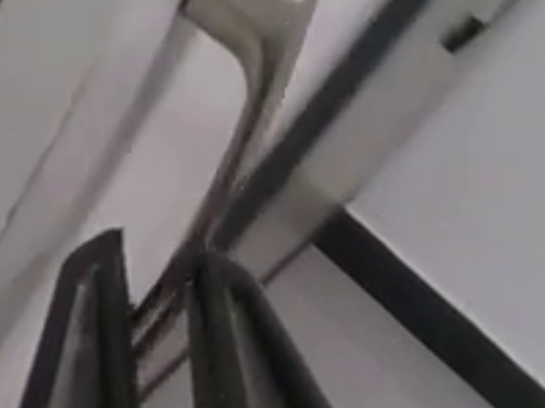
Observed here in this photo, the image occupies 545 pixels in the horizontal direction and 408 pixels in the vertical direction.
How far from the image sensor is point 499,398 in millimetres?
986

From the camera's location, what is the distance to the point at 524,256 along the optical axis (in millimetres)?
979

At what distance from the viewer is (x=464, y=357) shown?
989mm

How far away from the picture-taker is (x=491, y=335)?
985 mm

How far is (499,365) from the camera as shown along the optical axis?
98.7 cm
